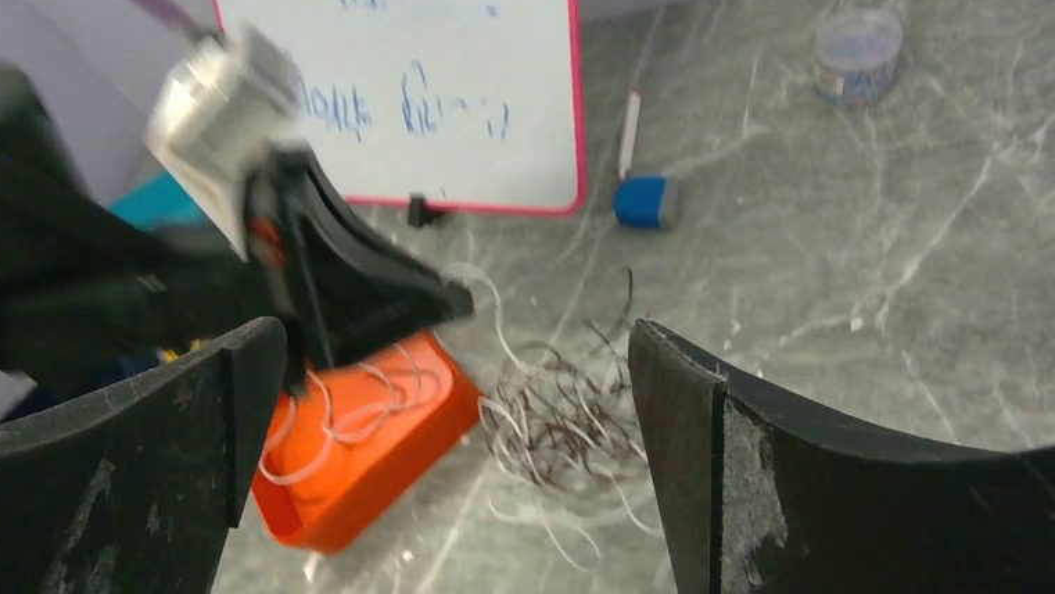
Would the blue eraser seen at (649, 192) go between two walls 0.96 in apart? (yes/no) No.
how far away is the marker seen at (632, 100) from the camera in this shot It's about 58.7 cm away.
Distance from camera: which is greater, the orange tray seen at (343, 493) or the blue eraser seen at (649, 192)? The blue eraser lies farther out.
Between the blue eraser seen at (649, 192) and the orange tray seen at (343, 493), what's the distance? My estimate is 34.2 cm.
